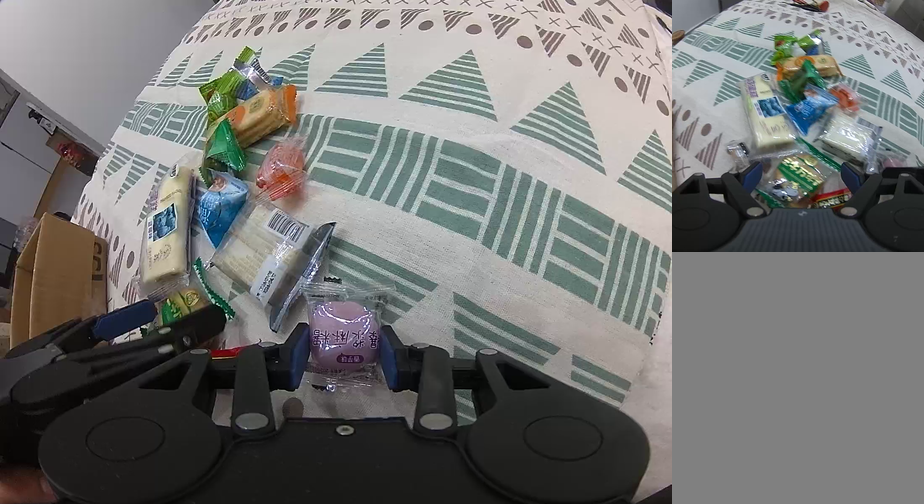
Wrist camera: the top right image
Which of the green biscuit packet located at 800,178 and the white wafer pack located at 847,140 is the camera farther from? the white wafer pack
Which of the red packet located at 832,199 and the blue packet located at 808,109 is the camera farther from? the blue packet
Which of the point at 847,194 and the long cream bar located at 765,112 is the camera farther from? the long cream bar located at 765,112
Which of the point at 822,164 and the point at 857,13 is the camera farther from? the point at 857,13
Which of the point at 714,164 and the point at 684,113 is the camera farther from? the point at 684,113
